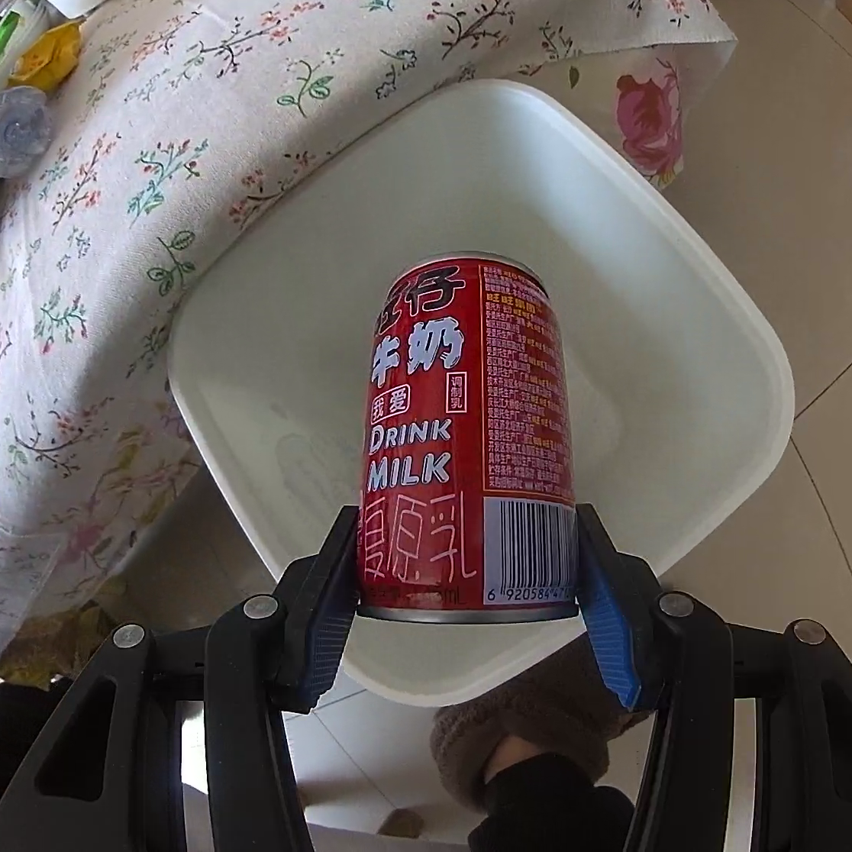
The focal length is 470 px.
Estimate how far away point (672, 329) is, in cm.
20.7
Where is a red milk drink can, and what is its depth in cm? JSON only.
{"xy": [467, 508], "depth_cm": 8.7}
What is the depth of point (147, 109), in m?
0.161
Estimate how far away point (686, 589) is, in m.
0.394
